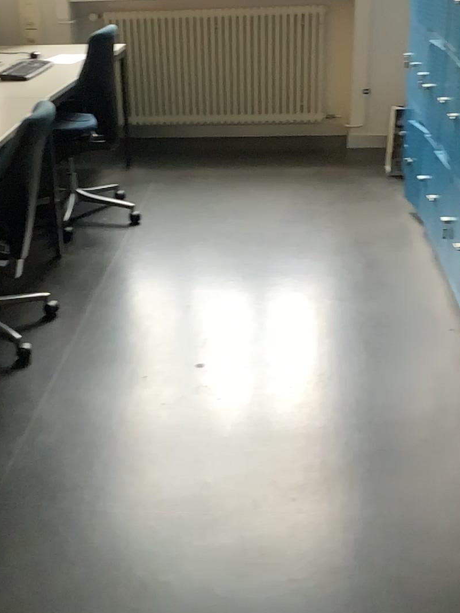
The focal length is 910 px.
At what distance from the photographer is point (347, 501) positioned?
245cm

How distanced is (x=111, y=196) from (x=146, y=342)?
1.63 meters

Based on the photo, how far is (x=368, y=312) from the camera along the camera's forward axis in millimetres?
3521

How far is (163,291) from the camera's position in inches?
147

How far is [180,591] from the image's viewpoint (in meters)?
2.14

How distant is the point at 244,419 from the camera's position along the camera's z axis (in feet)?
9.27

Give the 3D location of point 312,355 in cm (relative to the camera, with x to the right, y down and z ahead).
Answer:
(29, 17, 321)

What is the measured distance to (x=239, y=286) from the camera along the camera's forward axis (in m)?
3.76

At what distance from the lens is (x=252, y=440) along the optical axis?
107 inches

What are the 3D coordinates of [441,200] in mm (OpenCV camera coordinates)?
(789, -396, 3454)

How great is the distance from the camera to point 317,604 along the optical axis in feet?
6.89

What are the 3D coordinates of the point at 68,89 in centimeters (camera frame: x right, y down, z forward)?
(-82, -111, 457)

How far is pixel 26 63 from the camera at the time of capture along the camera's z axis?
4474mm
